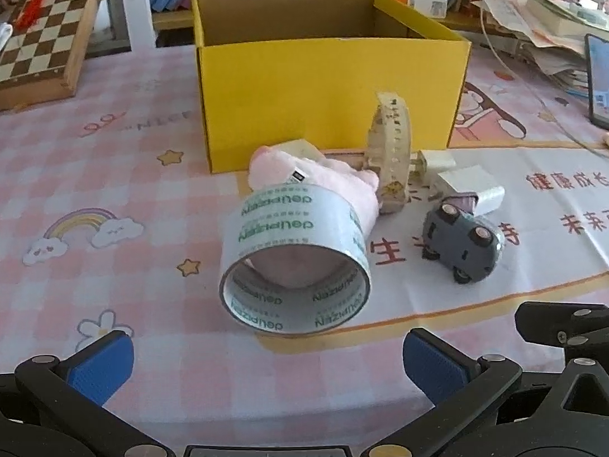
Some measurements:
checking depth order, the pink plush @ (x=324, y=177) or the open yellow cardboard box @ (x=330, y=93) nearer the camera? pink plush
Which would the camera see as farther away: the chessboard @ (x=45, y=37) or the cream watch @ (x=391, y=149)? chessboard
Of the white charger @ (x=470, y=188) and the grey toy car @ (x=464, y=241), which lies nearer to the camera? grey toy car
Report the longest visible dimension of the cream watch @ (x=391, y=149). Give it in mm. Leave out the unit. 93
